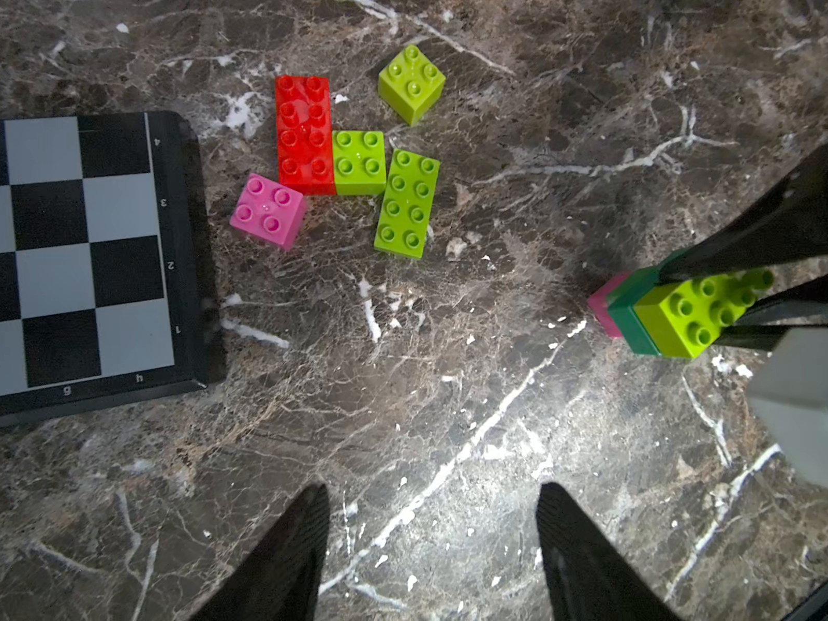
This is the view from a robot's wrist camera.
Verify: TCP axis passes within 0.03m of the lime square. nope
Please check if the fingers are aligned to the lime cube within 0.04m. nope
Distance and direction, both horizontal and vertical, from the gripper's aim to the black-and-grey checkered board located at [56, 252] (metres)? 0.185m to the left and 0.030m up, roughly.
To center the gripper on the long lime brick located at [405, 203], go left or right? That's left.
What's the approach distance from the fingertips to the red brick located at [305, 135] (metres)? The red brick located at [305, 135]: 0.167m.
Compute the lateral displacement of the red brick located at [305, 135] from the center of the fingertips. Use metres. I'd say 0.073m to the left.
